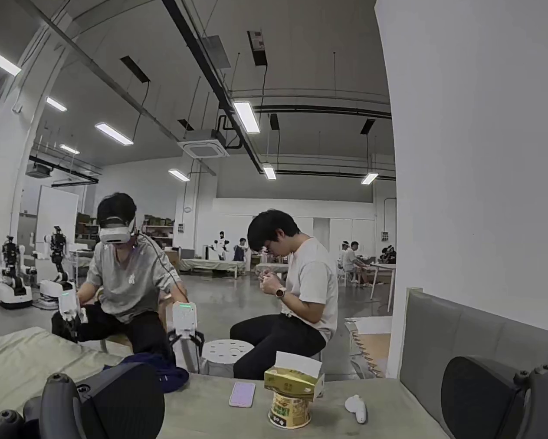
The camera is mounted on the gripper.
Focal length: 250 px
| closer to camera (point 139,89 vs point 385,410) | point 385,410 |
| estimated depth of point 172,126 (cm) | 833 |
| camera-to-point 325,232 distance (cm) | 884 |
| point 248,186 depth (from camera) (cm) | 924 |
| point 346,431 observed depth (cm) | 50 |
